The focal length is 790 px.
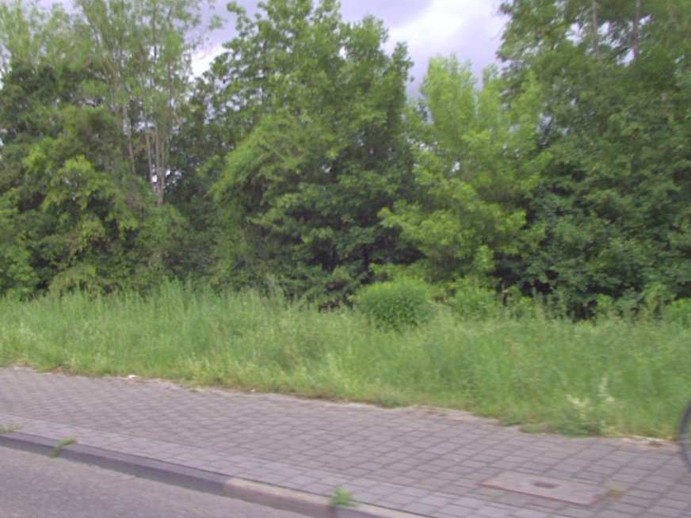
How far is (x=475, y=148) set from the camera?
2316cm

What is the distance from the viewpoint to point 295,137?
1056 inches

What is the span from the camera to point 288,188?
27416 mm

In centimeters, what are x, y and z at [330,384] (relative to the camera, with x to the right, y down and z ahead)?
(-19, 141, 916)

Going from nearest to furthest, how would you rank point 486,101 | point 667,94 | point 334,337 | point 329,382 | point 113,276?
point 329,382, point 334,337, point 486,101, point 667,94, point 113,276

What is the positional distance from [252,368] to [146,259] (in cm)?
2534

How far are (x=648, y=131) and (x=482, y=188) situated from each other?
4895mm

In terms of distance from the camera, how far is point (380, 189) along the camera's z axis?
23.6 m

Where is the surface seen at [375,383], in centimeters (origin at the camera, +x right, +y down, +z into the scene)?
(32, 138, 905)

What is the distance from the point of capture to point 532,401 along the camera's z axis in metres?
7.92

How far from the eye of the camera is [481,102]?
21.9m

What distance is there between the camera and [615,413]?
288 inches

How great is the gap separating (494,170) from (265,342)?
14.1m

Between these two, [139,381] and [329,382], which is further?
[139,381]

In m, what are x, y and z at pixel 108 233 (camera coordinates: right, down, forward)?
(-10.29, -1.10, 33.37)

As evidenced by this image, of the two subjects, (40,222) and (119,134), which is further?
(119,134)

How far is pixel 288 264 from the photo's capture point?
2685 centimetres

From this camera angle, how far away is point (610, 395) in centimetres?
784

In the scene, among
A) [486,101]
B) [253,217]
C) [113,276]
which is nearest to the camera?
[486,101]

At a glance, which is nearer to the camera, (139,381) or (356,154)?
(139,381)

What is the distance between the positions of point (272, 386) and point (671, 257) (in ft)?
52.1

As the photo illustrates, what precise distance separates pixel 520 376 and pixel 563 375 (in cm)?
47

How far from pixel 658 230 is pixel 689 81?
3852mm
